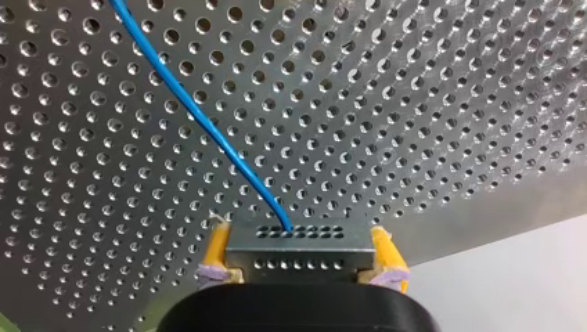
How far is the surface at (331,108) from me, looking through this camera? No need to be exact. It's roughly 12 inches from the lens.
For this image, is the camera closer to the surface at (139,271) or not, when compared with the surface at (4,121)? no
What depth would a depth sensor at the camera report for the surface at (83,96)? No need to be exact. The surface at (83,96) sits about 10 inches away.
From this vantage point, how far off is the surface at (165,306)? No need to be exact. I'd say 15 inches.
Looking at this photo, what's the depth of the surface at (320,74)? No need to be exact. Somewhere near 11 inches.
If you measured straight from the surface at (331,108) to the surface at (165,306) with a ruler, what would you get? No need to be exact. Around 9 inches, point to point.
